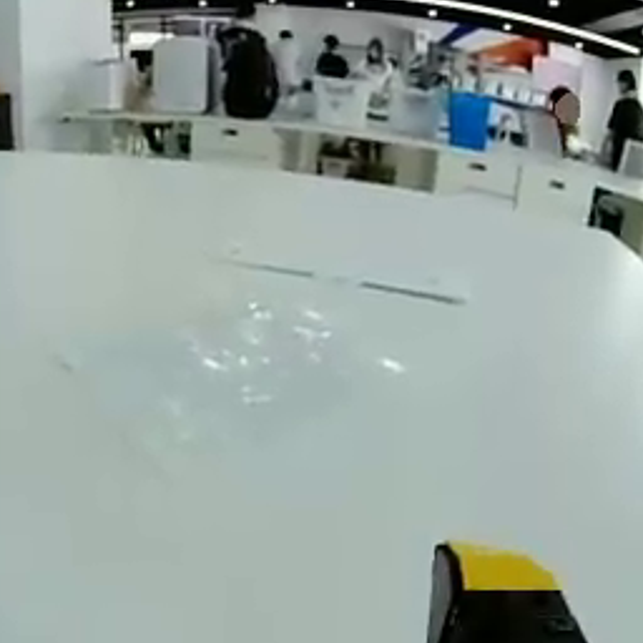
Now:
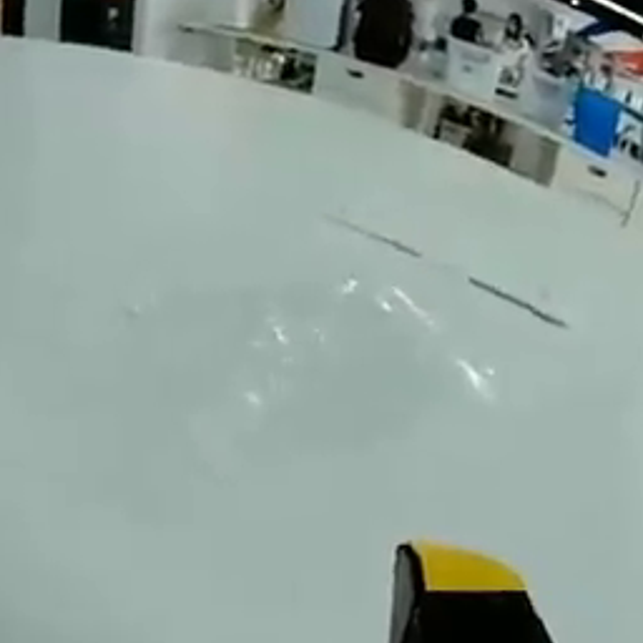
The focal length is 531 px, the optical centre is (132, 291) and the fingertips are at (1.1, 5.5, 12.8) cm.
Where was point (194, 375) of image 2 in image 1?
[135, 408]
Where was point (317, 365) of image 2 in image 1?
[246, 383]
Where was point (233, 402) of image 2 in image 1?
[174, 426]
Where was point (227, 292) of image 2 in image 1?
[147, 335]
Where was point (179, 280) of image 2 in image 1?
[102, 333]
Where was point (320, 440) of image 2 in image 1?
[262, 440]
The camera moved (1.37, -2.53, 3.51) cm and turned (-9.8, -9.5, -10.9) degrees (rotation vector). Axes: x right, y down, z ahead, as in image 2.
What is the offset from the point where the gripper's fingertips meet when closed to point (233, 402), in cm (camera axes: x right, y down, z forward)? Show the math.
Same point in image 1: (174, 426)
Lens distortion: small
With the camera's turn undone = (174, 426) rotated by (9.8, 9.5, 10.9) degrees = (244, 349)
Shift in y = 349 - 402 = -53 px
Pixels from centre = 349 - 291 = 58 px
Depth = (focal length × move down - pixels from centre × move ahead) / shift = (531 × (-2.53) - 58 × 3.51) / (-53) = (-1343.43 - 203.58) / (-53) = -1547.01 / (-53) = 29.2 cm
Right of the camera ≈ 5.7 cm
Down from the camera ≈ 6.2 cm
From the fingertips = (right, down, depth) - fingertips = (5.7, 6.2, 29.2) - (1.1, 5.5, 12.8) = (4.6, 0.7, 16.4) cm
Between the fingers? no
